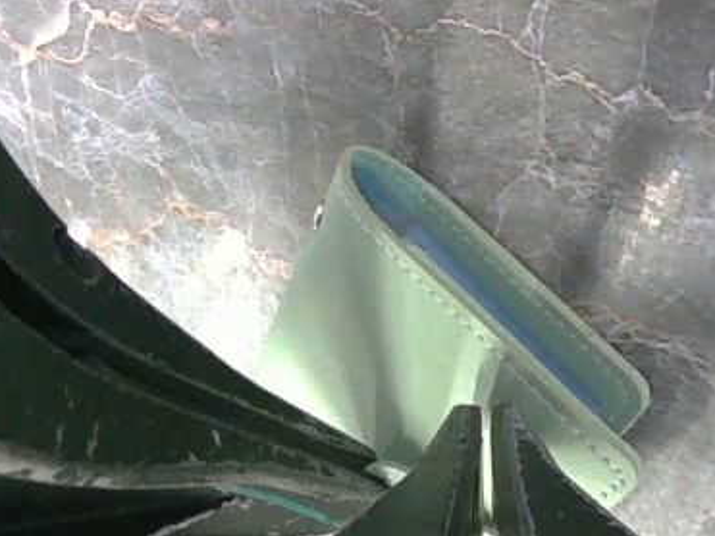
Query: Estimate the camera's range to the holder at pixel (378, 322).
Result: Judging by eye, the holder at pixel (378, 322) is 16.4cm from the camera.
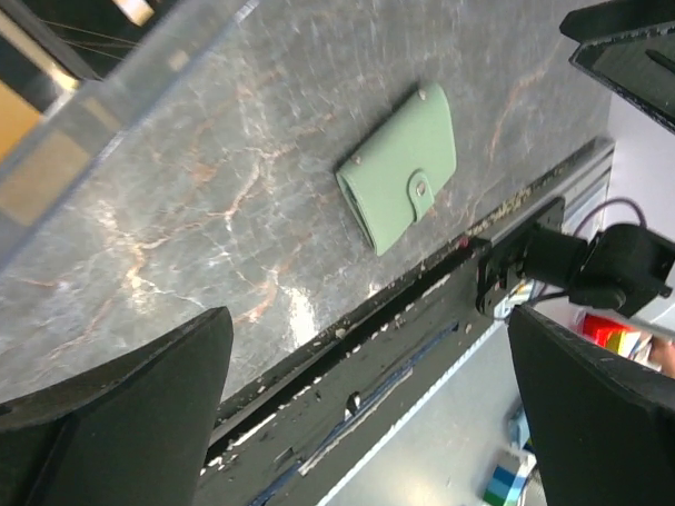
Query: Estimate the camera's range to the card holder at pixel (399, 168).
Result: Judging by eye, the card holder at pixel (399, 168) is 32.5cm from the camera.
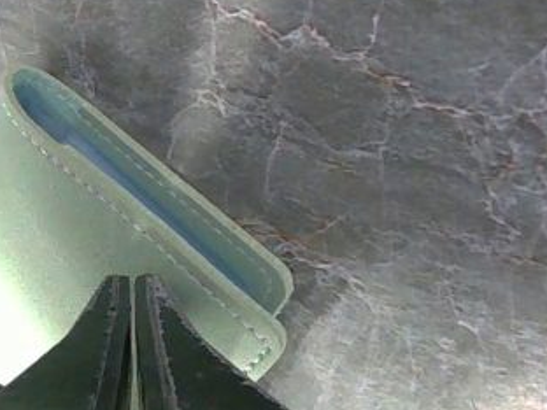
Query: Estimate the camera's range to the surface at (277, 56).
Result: Judging by eye, the surface at (277, 56) is 13.1cm from the camera.
